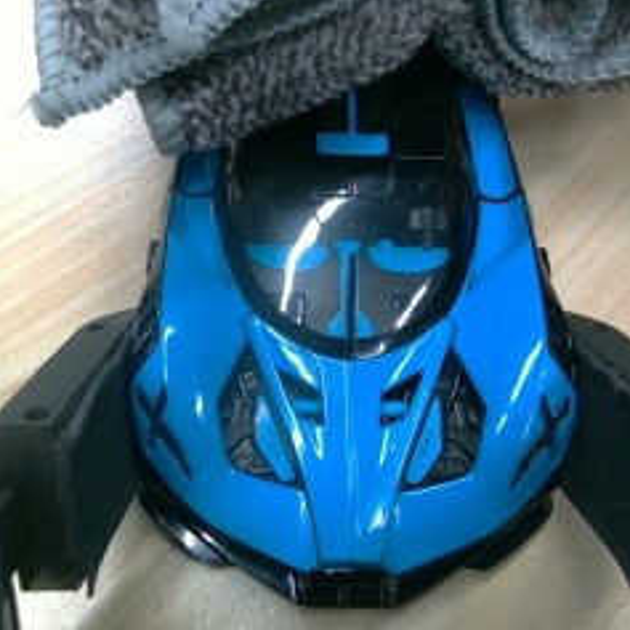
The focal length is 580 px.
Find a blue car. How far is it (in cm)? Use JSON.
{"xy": [357, 397], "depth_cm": 7.4}
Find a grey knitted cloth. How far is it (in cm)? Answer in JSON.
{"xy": [232, 59], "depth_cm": 8.1}
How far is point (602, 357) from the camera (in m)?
0.074
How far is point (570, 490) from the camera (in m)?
0.081
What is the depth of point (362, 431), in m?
0.073
